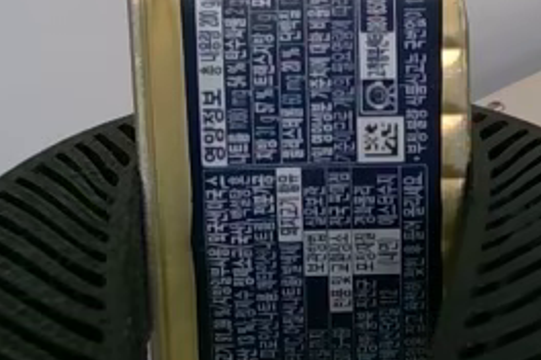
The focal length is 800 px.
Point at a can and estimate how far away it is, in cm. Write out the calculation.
Location: (302, 33)
Edge pixels: (144, 190), (463, 172)
Apparent span = sqrt((463 - 144)^2 + (190 - 172)^2) = 320 px
Real span: about 4.4 cm
Distance from the camera = focal length * real span / apparent span = 800 * 4.4 / 320 = 11.0 cm
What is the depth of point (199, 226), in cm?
11.0
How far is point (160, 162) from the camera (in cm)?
10.9
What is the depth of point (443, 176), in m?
0.111
